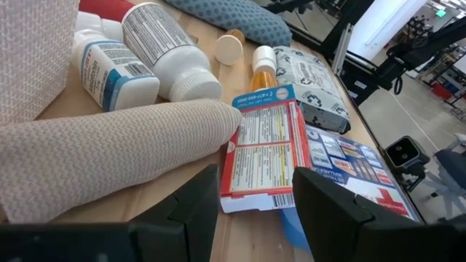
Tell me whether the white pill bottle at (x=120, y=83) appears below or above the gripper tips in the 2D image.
above
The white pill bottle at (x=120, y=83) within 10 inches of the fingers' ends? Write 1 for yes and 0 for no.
1
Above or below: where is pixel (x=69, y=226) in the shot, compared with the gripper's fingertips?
below
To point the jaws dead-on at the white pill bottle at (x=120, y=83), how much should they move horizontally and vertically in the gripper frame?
left 3.9 inches / up 1.2 inches
